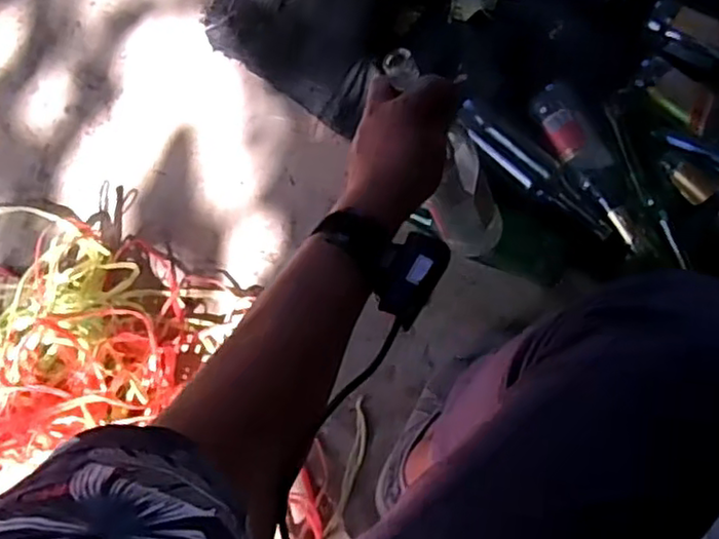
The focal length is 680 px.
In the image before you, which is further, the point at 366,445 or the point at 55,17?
the point at 55,17

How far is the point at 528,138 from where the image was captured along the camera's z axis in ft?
3.265

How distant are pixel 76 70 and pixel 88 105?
0.241 feet

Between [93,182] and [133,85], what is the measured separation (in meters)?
0.174

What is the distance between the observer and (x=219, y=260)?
39.29 inches

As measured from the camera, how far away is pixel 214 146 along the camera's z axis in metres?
1.052

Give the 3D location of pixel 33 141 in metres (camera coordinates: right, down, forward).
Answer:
(-0.523, -0.207, 1.092)

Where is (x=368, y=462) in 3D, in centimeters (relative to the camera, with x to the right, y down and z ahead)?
(1.2, 25.4, 91.8)

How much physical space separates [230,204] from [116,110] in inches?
10.58

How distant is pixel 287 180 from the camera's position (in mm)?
1031

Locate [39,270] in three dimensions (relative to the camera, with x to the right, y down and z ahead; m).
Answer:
(-0.419, 0.000, 0.900)

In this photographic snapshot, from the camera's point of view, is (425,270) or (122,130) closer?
(425,270)

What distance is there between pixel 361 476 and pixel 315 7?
0.693 m

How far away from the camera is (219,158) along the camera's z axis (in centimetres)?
104.3

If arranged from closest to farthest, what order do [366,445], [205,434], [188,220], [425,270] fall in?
[205,434]
[425,270]
[366,445]
[188,220]

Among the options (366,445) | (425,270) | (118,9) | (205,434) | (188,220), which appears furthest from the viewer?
(118,9)

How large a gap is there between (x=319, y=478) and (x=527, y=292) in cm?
36.6

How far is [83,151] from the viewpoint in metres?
1.080

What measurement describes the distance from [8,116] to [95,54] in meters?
0.171

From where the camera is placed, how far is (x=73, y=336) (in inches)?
34.20

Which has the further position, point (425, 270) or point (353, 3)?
point (353, 3)

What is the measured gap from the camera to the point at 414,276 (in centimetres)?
49.9

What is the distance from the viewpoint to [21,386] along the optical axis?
2.814ft
